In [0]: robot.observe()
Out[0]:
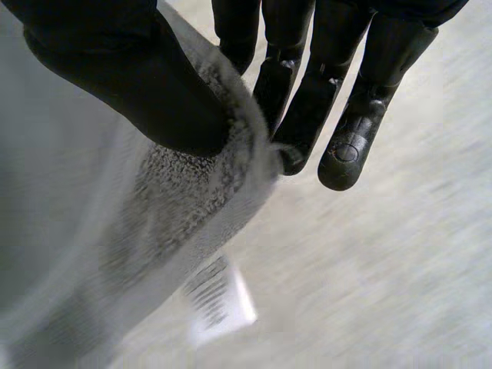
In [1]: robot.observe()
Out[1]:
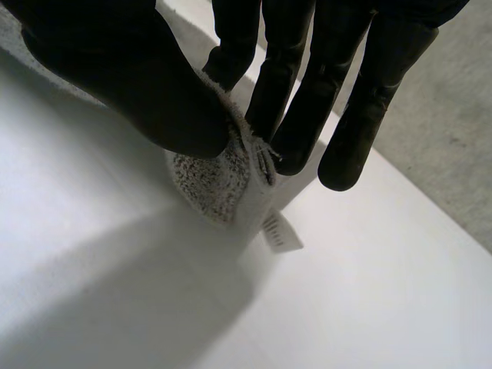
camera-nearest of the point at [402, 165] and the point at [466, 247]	point at [466, 247]
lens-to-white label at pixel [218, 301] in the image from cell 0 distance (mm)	537
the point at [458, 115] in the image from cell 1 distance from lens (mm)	540
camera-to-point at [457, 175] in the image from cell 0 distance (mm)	645
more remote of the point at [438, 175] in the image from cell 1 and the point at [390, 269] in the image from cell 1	point at [438, 175] in the image from cell 1
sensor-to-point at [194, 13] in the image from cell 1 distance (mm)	598
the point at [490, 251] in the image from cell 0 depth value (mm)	617
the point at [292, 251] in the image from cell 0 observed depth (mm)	578
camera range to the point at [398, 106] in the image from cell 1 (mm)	586
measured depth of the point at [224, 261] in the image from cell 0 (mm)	554
